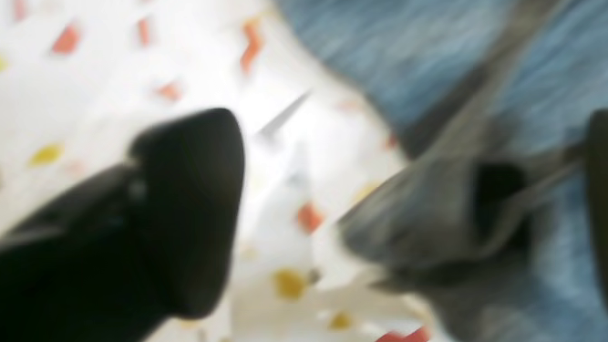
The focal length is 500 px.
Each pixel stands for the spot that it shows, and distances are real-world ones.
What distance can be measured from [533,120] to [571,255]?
43 mm

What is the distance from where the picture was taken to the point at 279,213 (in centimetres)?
18.1

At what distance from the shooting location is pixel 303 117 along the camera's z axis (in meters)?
0.171

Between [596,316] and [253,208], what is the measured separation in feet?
0.391

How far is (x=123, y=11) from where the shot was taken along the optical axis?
17.7cm

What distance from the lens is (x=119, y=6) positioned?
0.177m

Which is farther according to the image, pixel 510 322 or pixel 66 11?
pixel 66 11

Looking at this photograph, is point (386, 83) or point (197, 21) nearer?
point (386, 83)

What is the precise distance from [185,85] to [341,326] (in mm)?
100

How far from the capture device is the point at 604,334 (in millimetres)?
137

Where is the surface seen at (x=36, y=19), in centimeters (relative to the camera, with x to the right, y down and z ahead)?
(-8.3, -4.9, 18.4)

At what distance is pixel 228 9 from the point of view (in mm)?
170

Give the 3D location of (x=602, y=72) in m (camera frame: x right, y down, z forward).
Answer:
(0.084, -0.028, 0.126)

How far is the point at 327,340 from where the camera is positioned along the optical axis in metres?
0.186

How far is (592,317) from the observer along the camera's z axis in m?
0.136

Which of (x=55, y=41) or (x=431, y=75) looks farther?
(x=55, y=41)

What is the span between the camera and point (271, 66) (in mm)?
170

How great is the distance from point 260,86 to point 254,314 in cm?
8.3

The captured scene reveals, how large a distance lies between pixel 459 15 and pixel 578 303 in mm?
93

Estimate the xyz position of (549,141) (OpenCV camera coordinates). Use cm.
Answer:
(7.0, -0.9, 13.2)
